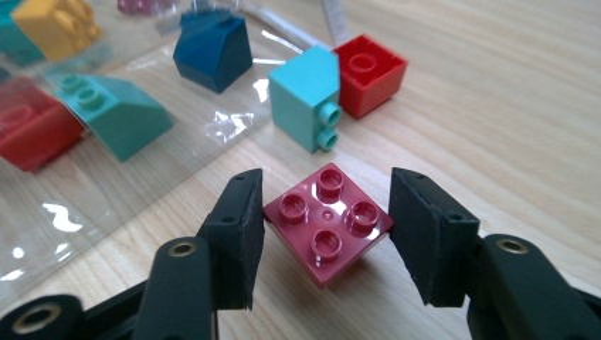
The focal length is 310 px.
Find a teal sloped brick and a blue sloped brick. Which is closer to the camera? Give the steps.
Teal sloped brick: pixel (114, 115), depth ≈ 13.0 cm
Blue sloped brick: pixel (214, 48), depth ≈ 15.7 cm
Comparison: 13.0 < 15.7
Closer to the camera: teal sloped brick
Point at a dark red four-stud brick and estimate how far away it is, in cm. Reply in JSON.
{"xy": [326, 218], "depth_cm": 8.8}
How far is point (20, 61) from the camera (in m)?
0.19
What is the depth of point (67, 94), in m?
0.13
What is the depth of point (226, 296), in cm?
7.1
